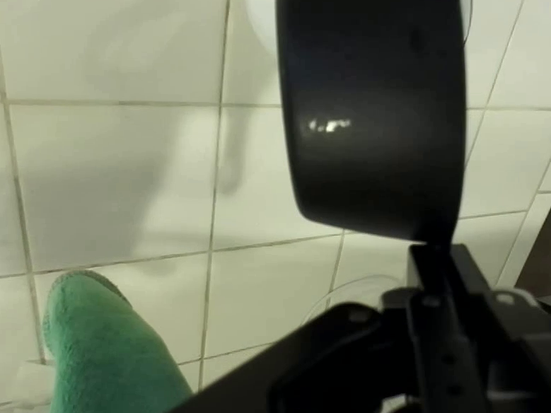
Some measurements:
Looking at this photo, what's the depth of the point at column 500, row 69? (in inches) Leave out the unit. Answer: 16.4
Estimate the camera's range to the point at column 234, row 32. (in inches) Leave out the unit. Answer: 12.5
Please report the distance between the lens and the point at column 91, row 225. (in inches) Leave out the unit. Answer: 14.1
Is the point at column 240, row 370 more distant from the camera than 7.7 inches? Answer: No
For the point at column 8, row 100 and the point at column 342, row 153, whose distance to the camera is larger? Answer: point at column 8, row 100
